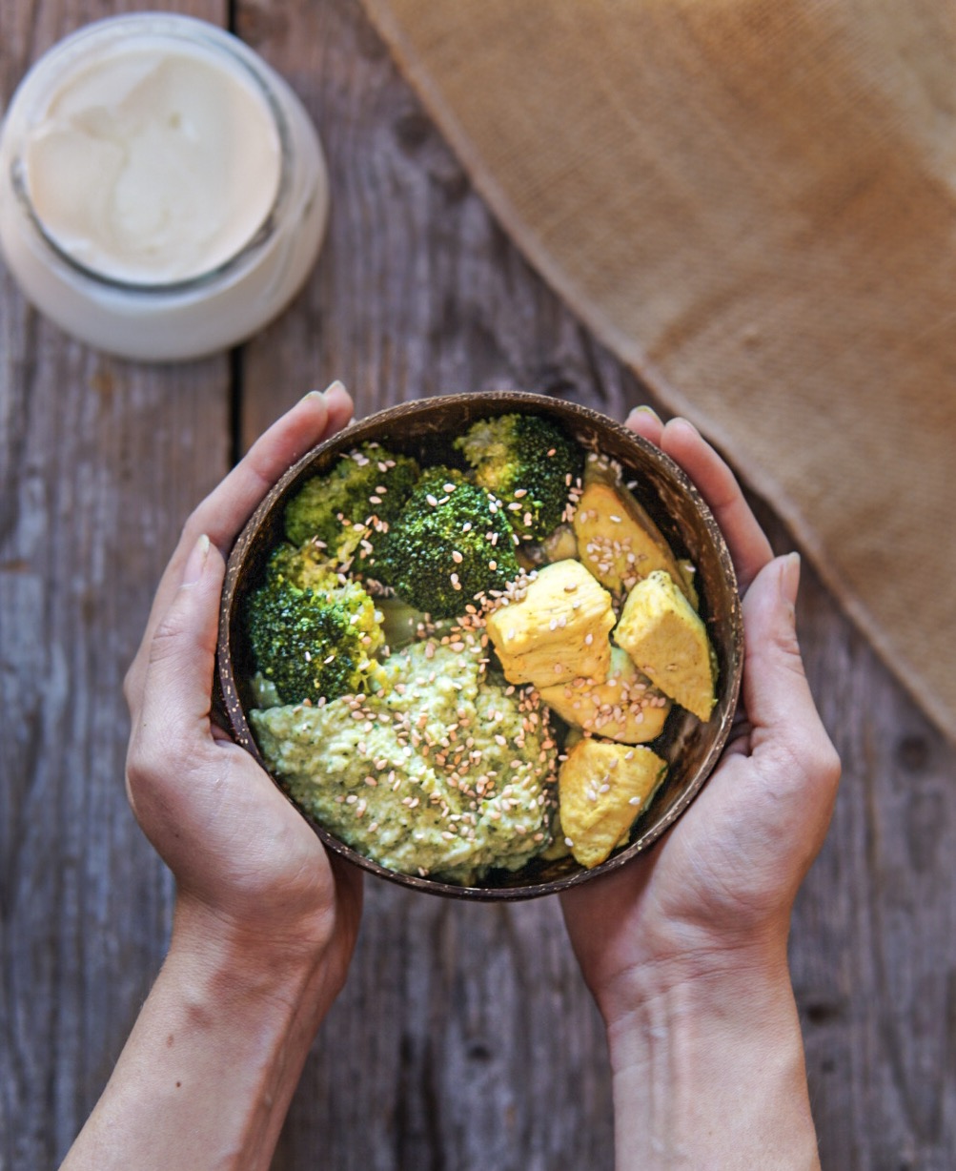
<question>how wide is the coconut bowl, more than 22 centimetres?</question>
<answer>no</answer>
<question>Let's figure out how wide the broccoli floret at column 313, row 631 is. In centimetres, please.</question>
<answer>4.0 centimetres</answer>
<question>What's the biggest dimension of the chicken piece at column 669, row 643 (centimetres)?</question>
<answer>3.9 centimetres</answer>
